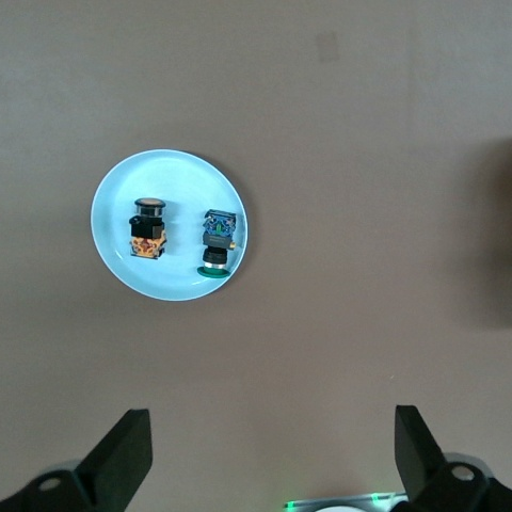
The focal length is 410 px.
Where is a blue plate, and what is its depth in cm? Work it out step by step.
Position in the image: (193, 187)
Opposite edges: (169, 149), (169, 300)
Apparent size = 300 - 149 = 151 px
Physical size ≈ 18.5 cm
Depth = focal length × physical size / apparent size = 410 × 18.5 / 151 = 50.2 cm
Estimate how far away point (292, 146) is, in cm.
48.9
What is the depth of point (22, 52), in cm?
45.0
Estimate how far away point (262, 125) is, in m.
0.48
